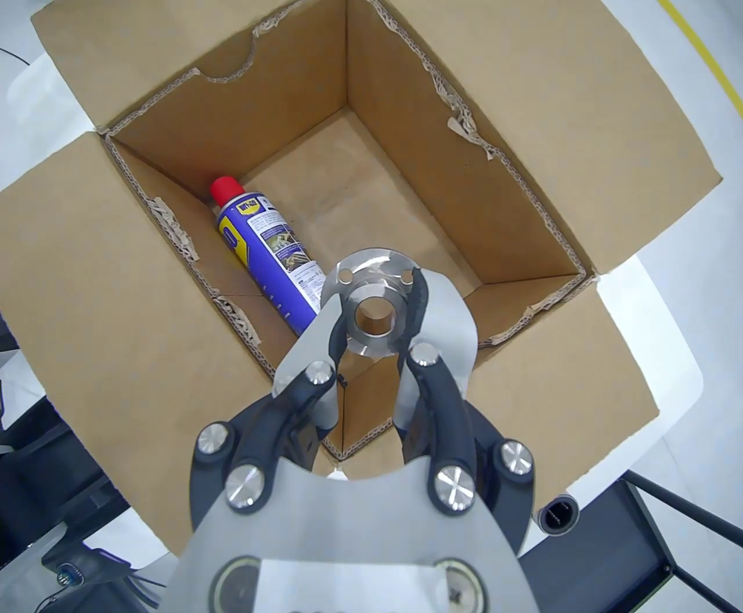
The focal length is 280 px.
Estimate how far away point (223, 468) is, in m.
0.067
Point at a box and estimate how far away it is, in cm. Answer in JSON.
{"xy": [406, 116], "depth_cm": 25.9}
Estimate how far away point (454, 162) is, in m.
0.246
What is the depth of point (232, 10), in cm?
18.7
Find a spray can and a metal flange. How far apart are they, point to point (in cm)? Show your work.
Spray can: at (264, 244), depth ≈ 27.5 cm
Metal flange: at (371, 268), depth ≈ 13.0 cm
Offset across the image ≈ 11.0 cm
Depth offset = 27.5 − 13.0 = 14.5 cm
Distance = √(offset across the image² + depth offset²) = √(11.0² + 14.5²) = 18.2 cm
